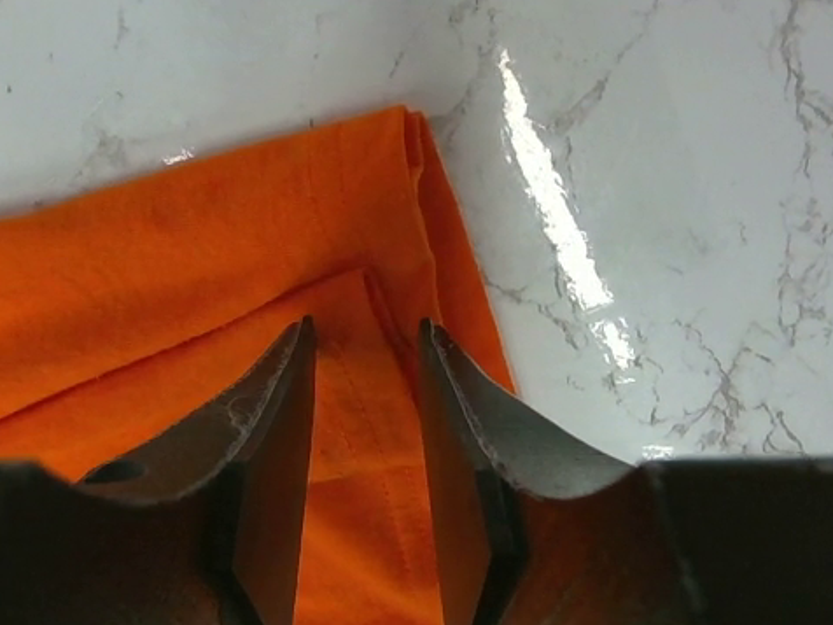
The lateral move that lines the hand up with the orange cloth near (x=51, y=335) is 7.8 cm to the left.
For the fingertips to be even with the orange cloth, the arm must advance 1.3 cm.
